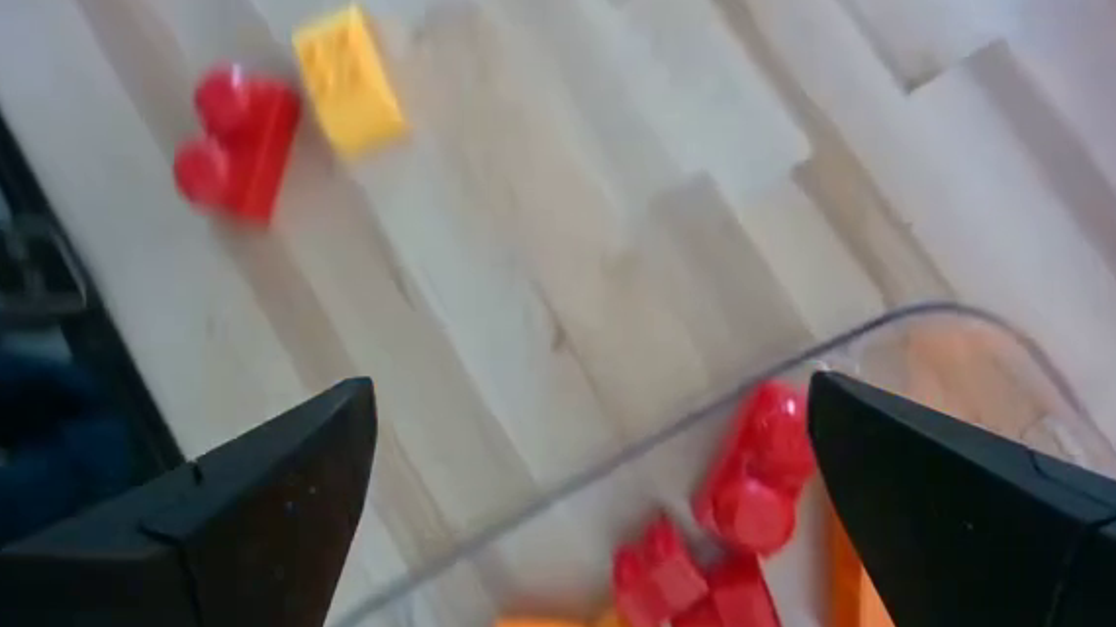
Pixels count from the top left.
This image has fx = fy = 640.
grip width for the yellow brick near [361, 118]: 3 centimetres
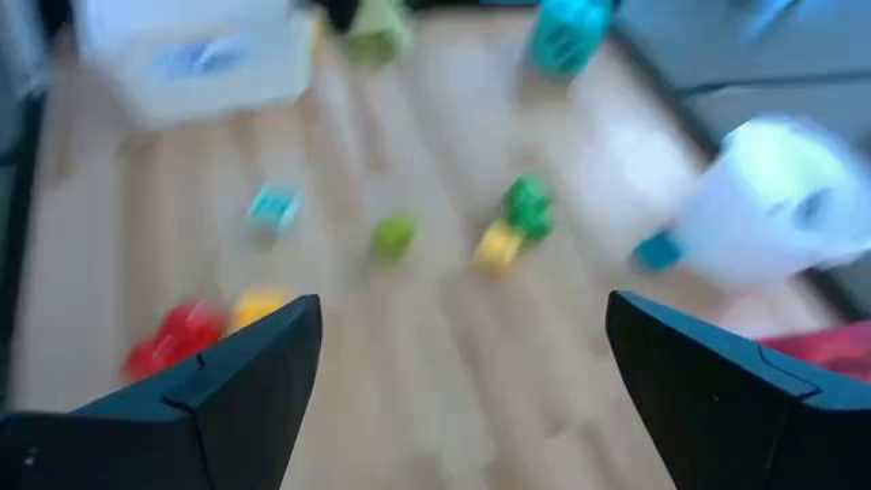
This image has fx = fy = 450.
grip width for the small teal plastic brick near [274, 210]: 4 centimetres
